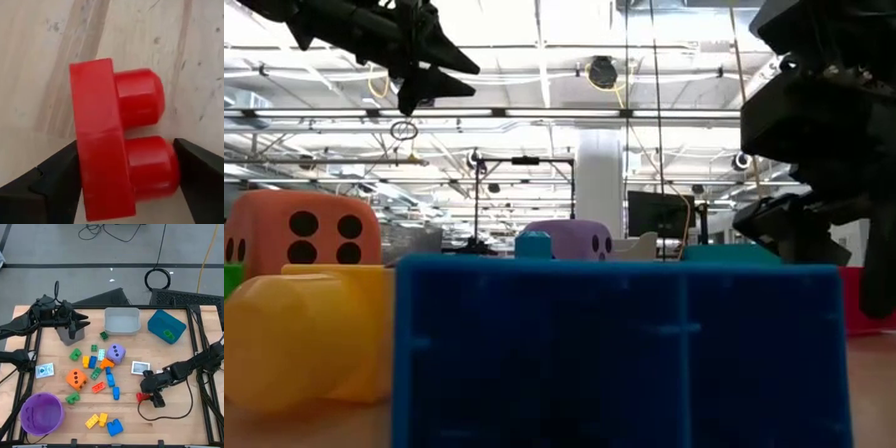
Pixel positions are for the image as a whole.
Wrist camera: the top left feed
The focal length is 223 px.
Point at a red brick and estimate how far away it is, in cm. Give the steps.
Location: (117, 139)
Opposite edges: (117, 72), (135, 211)
Apparent size = sqrt((135 - 117)**2 + (211 - 72)**2) = 140 px
True size ~ 5.6 cm
Depth = focal length * true size / apparent size = 223 * 5.6 / 140 = 8.9 cm
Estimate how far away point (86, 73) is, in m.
0.09
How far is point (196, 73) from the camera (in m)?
0.11
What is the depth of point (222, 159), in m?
0.08
